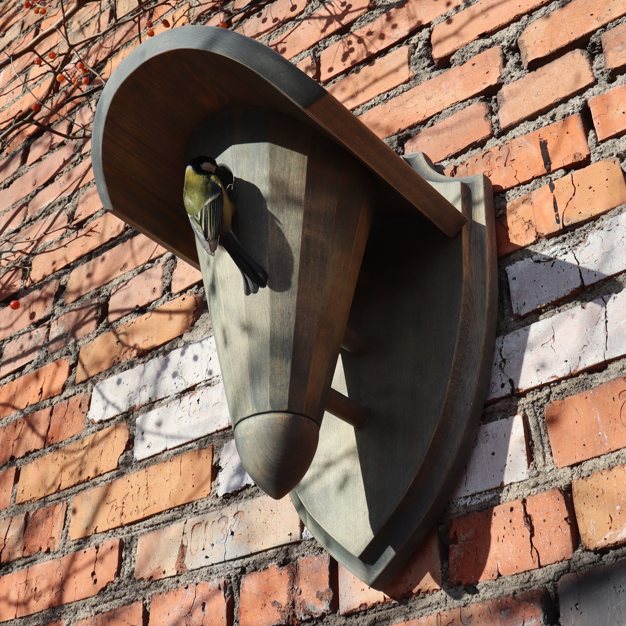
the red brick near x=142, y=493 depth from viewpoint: 1.5 m
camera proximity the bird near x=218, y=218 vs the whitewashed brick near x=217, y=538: the bird
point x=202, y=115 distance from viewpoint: 1.2 m
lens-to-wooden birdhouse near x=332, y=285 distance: 1.1 m
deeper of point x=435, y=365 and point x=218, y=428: point x=218, y=428
